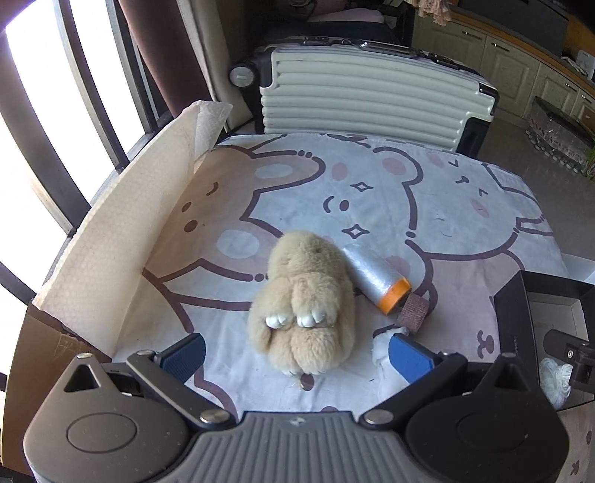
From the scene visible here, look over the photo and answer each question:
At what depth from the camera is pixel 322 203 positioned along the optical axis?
418mm

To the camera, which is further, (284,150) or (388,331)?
(284,150)

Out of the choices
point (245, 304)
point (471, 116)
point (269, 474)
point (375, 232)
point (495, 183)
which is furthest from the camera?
point (495, 183)

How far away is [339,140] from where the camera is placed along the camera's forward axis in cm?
50.0

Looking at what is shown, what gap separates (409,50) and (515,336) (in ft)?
1.78

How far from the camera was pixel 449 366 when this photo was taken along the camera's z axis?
0.267ft

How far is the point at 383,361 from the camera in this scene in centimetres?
25.6

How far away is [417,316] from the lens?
269 millimetres

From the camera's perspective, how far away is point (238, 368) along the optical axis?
0.29 meters

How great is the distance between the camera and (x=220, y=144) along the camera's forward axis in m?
0.53

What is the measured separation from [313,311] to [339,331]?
3.7cm

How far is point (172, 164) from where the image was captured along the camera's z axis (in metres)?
0.37

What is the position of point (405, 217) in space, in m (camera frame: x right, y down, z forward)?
(0.167, -0.082, 0.397)

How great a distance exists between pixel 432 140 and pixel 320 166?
0.26 metres

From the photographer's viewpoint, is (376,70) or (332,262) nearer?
(332,262)

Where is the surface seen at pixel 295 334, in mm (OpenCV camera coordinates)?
(-2, 61, 258)

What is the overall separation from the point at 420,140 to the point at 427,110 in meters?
0.07
